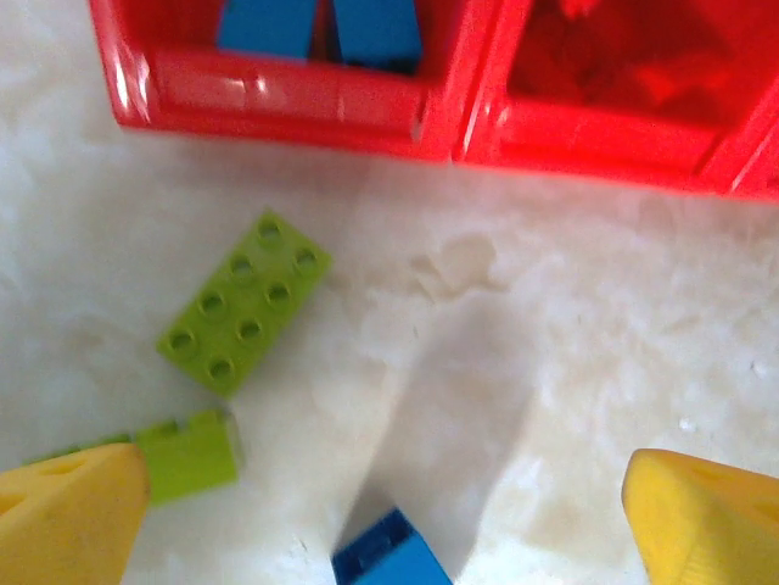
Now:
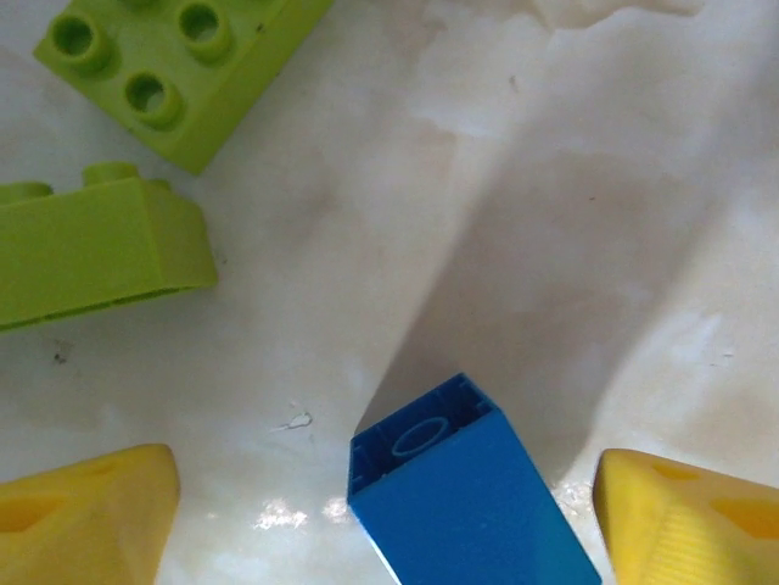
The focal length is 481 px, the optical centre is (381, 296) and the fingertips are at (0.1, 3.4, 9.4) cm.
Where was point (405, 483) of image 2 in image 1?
[370, 582]
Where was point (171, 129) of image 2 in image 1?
[231, 386]
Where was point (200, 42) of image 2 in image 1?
[249, 340]
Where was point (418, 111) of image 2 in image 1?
[362, 351]
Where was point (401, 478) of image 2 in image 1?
[365, 581]
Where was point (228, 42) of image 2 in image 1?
[263, 338]
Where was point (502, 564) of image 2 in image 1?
out of view
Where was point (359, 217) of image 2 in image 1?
[331, 416]
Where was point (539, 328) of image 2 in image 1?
[440, 474]
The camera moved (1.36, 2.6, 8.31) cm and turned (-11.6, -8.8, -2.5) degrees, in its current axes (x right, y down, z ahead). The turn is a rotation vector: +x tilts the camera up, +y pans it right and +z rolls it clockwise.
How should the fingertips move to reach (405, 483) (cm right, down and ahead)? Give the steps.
In image 1: (370, 582)
Lens distortion: small, but the shift is too small to rely on once the turn is undone
Depth by eye: about 8.3 cm
Right of the camera = (x - centre x) * depth / focal length = (405 - 381) * 8.3 / 481 = 0.4 cm
Down from the camera = (y - centre y) * depth / focal length = (483 - 296) * 8.3 / 481 = 3.2 cm
From the fingertips = (right, down, depth) - fingertips = (0.4, 3.2, 8.3) - (0.1, 3.4, 9.4) = (0.3, -0.2, -1.1) cm
If I closed now, would that point be between the fingertips? yes
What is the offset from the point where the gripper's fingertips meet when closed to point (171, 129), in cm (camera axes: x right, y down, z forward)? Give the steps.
In image 1: (231, 386)
Lens distortion: small
Without the rotation = (231, 386) rotated by (11.6, 8.8, 2.5) degrees = (309, 281)
Disparity in y = 281 - 129 = 152 px
Pixels from centre = 281 - 296 = -15 px
Depth = (focal length * move down - pixels from centre * move ahead) / disparity = (481 * 2.6 - (-15) * 8.31) / 152 = (1250.6 - (-124.65)) / 152 = 1375.25 / 152 = 9.0 cm
Right of the camera = (x - centre x) * depth / focal length = (171 - 381) * 9.0 / 481 = -3.9 cm
Down from the camera = (y - centre y) * depth / focal length = (129 - 296) * 9.0 / 481 = -3.1 cm
From the fingertips = (right, down, depth) - fingertips = (-3.9, -3.1, 9.0) - (0.1, 3.4, 9.4) = (-4.0, -6.5, -0.4) cm
If I closed now, would that point be between the fingertips? no
